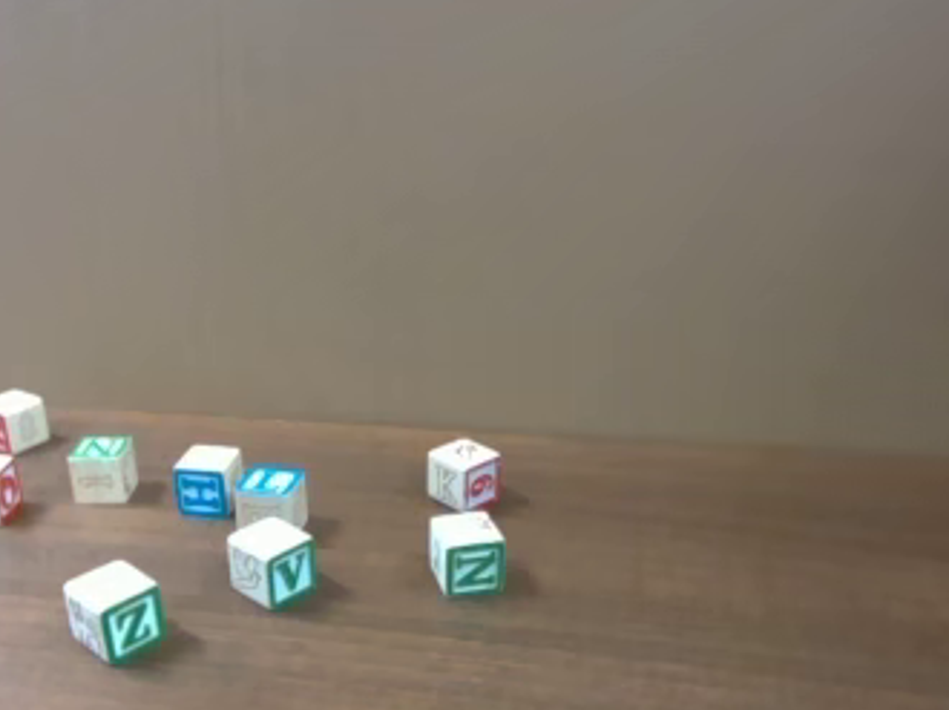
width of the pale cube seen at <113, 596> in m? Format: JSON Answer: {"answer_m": 0.042}
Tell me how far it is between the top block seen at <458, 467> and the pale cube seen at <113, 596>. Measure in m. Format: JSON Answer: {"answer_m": 0.203}
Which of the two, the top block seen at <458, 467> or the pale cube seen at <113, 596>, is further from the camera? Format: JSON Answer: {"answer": "top block"}
